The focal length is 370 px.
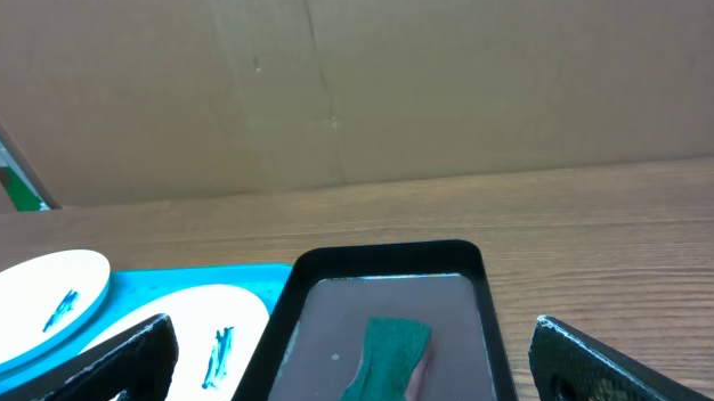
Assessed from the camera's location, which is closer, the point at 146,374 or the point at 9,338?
the point at 146,374

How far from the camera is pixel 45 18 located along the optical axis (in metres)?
0.612

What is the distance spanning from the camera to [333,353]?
1.050 ft

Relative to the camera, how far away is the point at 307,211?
0.592 meters

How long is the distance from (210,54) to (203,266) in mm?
339

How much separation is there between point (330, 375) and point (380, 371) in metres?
0.058

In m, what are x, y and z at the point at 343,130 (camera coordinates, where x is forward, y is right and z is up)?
(0.613, -0.022, 0.116)

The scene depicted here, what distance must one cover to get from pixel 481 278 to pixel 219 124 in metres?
0.511

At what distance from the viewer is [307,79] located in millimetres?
582

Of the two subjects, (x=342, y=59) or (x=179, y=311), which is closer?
(x=179, y=311)

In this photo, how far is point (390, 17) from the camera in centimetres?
52.0

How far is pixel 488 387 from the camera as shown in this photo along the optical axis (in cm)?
26.9

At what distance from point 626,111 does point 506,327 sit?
0.406 meters

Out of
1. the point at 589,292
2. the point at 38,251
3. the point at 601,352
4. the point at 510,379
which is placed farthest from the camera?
the point at 38,251

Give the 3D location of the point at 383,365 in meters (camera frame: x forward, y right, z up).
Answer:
(0.268, 0.019, -0.119)

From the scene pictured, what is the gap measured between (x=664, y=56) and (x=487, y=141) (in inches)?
9.53

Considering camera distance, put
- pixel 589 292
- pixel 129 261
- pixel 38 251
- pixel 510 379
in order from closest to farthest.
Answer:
pixel 510 379 → pixel 589 292 → pixel 129 261 → pixel 38 251

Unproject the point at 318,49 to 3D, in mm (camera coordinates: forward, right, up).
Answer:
(556, -58, 229)

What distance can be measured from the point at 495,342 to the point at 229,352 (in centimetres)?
23.2

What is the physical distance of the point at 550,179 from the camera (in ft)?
1.804

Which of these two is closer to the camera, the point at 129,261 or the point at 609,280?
the point at 609,280

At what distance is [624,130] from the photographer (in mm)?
541

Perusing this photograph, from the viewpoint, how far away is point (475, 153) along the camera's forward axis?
595 millimetres
